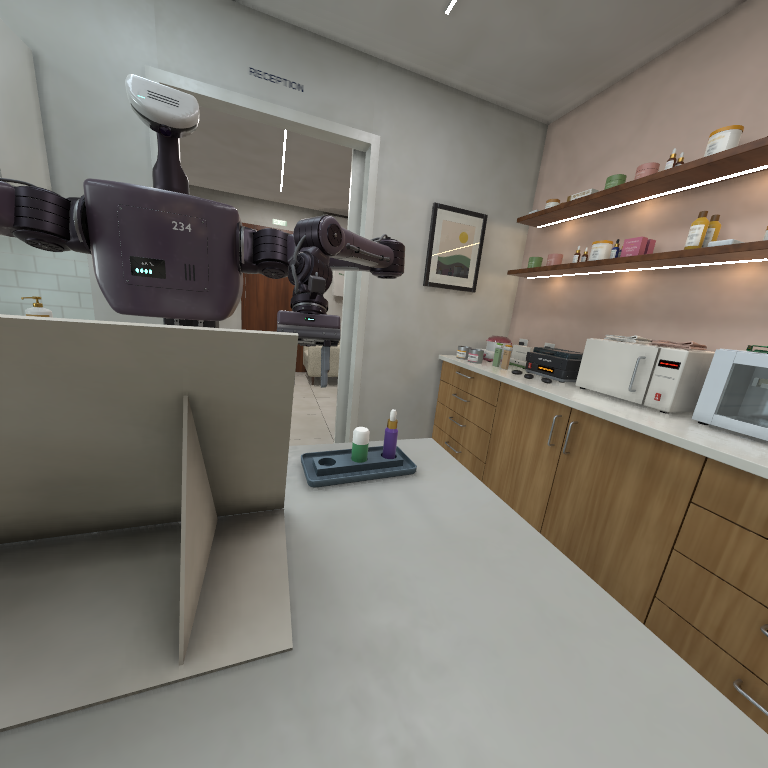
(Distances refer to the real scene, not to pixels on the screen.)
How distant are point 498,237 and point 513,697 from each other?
248.9cm

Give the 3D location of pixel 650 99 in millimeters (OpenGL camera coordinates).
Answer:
(1348, 1439, -1558)

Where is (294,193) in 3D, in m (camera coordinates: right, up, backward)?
(-1.169, 2.487, -4.019)

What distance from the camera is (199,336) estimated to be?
21.8cm

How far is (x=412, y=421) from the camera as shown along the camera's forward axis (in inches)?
94.11

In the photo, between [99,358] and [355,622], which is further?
[355,622]

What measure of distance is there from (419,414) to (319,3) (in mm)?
2300

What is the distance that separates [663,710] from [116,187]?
1082 mm

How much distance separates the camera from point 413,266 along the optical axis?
2.079 m

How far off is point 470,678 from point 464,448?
1856 millimetres

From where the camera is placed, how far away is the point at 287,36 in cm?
156.0

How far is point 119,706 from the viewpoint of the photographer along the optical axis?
218mm

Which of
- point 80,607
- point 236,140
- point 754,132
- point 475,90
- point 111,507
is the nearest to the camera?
point 80,607

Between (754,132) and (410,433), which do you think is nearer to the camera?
(754,132)

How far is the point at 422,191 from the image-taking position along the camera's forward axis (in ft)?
6.473

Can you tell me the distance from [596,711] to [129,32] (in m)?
2.519

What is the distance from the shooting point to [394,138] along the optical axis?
1.841 m

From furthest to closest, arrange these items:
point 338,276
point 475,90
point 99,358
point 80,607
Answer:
point 338,276, point 475,90, point 80,607, point 99,358

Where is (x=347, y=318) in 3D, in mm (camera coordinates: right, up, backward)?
(-254, 455, -2141)

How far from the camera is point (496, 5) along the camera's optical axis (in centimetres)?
136.1

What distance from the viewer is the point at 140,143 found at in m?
1.482

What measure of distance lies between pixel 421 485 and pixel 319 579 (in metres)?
0.245

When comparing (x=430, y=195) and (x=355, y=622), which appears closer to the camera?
(x=355, y=622)
